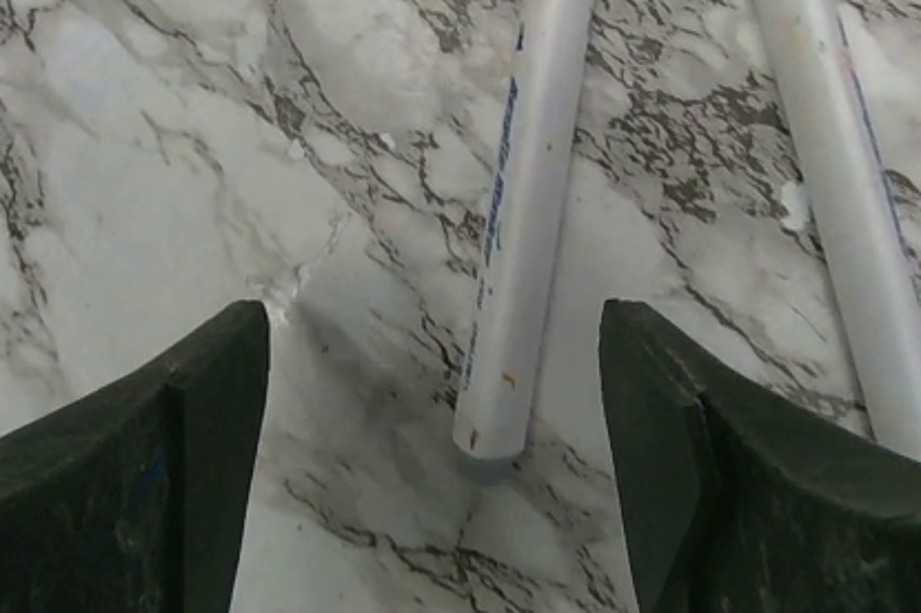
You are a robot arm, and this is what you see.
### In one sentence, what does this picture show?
Two dark gripper jaws are spread around the end of a white, pen-like stick with blue markings on a marble-patterned surface, with a second similar stick to the right.

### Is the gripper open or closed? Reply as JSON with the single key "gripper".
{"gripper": "open"}

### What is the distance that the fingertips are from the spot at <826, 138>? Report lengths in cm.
about 7 centimeters

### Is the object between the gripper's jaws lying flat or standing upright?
Lying flat

